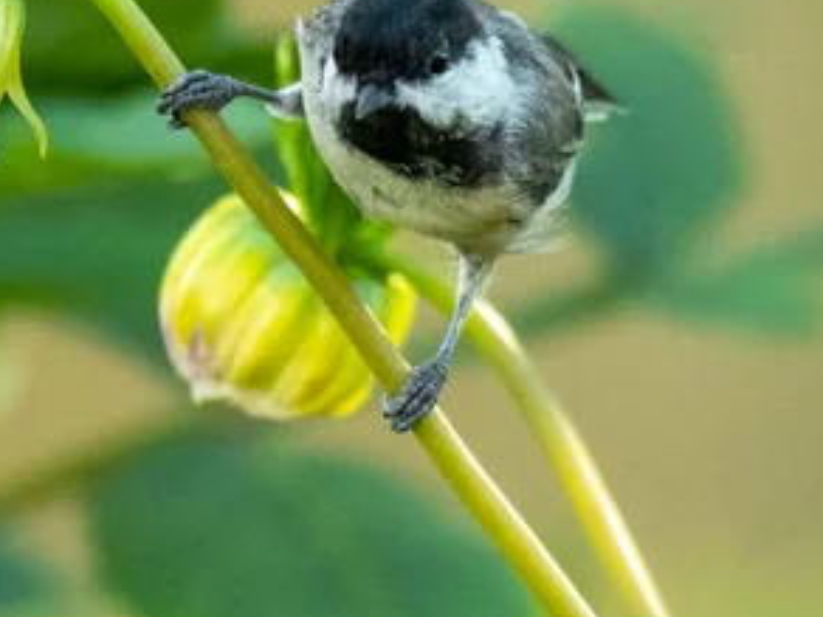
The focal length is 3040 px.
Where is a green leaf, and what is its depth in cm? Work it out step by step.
Location: (652, 139)
Opposite edges: (627, 9), (672, 260)
Apparent size = sqrt((672 - 627)^2 + (260 - 9)^2) = 255 px
Real size ≈ 5.2 cm
Distance = focal length * real size / apparent size = 3040 * 5.2 / 255 = 62.0 cm
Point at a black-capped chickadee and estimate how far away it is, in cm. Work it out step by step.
Location: (435, 125)
Opposite edges: (333, 1), (531, 249)
Apparent size = sqrt((531 - 333)^2 + (249 - 1)^2) = 317 px
Real size ≈ 3.9 cm
Distance = focal length * real size / apparent size = 3040 * 3.9 / 317 = 37.4 cm
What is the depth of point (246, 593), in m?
0.569
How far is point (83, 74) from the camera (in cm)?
52.2
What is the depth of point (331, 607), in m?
0.575
